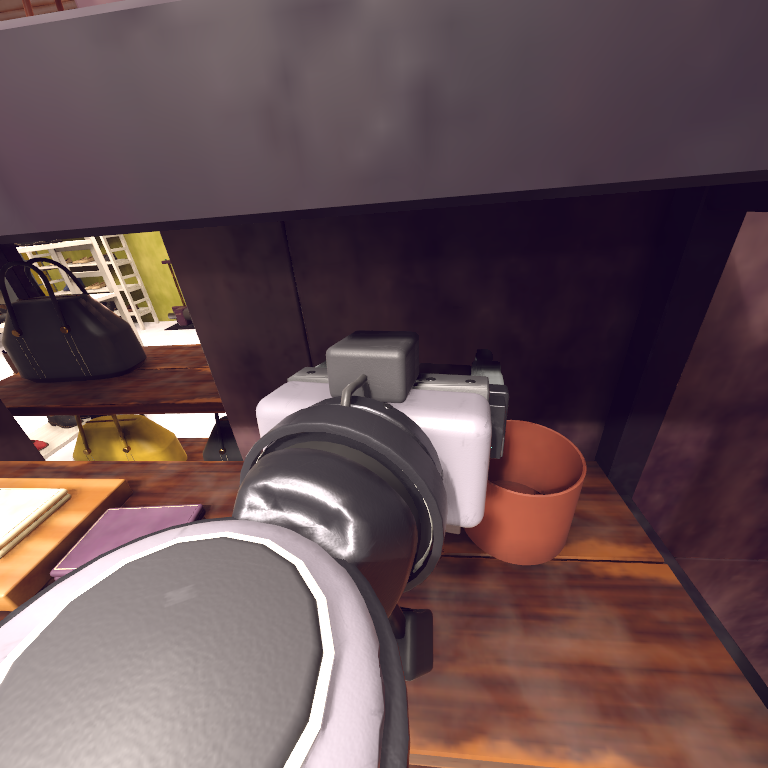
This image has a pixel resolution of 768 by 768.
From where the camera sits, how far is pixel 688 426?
0.45 meters

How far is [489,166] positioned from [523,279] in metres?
0.35

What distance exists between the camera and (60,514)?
16.34 inches

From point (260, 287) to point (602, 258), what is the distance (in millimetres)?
389

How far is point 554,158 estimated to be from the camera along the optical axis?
0.197 feet

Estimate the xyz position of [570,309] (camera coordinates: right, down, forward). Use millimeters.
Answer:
(217, -87, 384)

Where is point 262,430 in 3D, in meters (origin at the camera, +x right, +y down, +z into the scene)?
(-0.051, 0.019, 0.138)

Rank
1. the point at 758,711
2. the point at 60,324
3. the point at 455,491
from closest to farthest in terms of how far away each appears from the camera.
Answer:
the point at 455,491
the point at 758,711
the point at 60,324

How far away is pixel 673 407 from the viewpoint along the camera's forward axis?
43.4 centimetres

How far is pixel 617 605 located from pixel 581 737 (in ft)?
0.37

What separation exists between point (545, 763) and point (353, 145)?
36.3 cm

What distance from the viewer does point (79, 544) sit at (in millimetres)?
388

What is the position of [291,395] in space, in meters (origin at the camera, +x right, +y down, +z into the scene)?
(-0.039, 0.005, 0.139)

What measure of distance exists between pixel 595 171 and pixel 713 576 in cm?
85.0

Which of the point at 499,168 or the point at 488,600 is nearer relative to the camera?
the point at 499,168

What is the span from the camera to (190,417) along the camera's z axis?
2607 millimetres

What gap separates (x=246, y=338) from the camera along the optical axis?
43.7cm

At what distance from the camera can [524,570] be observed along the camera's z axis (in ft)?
1.12

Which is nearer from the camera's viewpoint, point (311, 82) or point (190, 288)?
point (311, 82)

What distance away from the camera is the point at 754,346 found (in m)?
0.39

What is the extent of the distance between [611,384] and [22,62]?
0.52 metres

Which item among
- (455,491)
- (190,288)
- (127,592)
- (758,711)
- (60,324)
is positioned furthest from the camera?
(60,324)

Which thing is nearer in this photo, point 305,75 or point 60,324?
point 305,75
